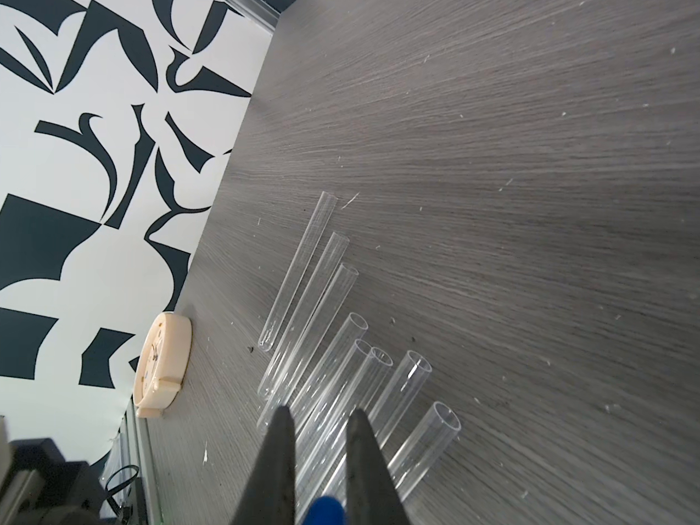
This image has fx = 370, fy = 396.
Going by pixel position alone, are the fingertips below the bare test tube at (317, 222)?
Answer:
Yes.
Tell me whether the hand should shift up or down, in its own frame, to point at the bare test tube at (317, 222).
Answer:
To aim directly at the bare test tube at (317, 222), the end effector must shift, in its own frame, down.
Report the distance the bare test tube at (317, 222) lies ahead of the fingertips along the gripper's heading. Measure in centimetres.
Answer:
Close to 25.7 centimetres.
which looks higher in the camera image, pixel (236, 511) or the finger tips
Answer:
In the camera image, the finger tips appear higher than pixel (236, 511).
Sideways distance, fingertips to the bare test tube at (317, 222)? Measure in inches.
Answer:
Roughly 0.8 inches to the left for the bare test tube at (317, 222).
